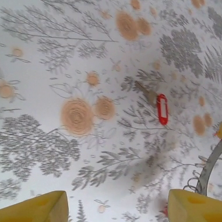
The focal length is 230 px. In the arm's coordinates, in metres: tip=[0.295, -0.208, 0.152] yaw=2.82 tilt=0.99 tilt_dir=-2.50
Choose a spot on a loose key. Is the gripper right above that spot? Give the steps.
Loose key: pixel (158, 105)
Spot straight below the gripper: (12, 195)
Gap right in the picture ≈ 0.201 m
Gap up in the picture ≈ 0.128 m
Picture right, in the arm's axes = (cos(yaw), sin(yaw)) = (cos(2.82), sin(2.82)) = (-0.949, 0.316)
Picture up, in the arm's axes = (-sin(yaw), cos(yaw)) = (-0.316, -0.949)
Move = gap right × picture right + gap up × picture up = 0.201 × (-0.949, 0.316) + 0.128 × (-0.316, -0.949) = (-0.231, -0.058) m
Target = tip + move = (0.295, -0.208) + (-0.231, -0.058) = (0.064, -0.266) m
Distance to move = √((-0.231)² + (-0.058)²) = 0.238 m
Lined up (within 0.02 m)? 0.238 ≥ 0.02, so no
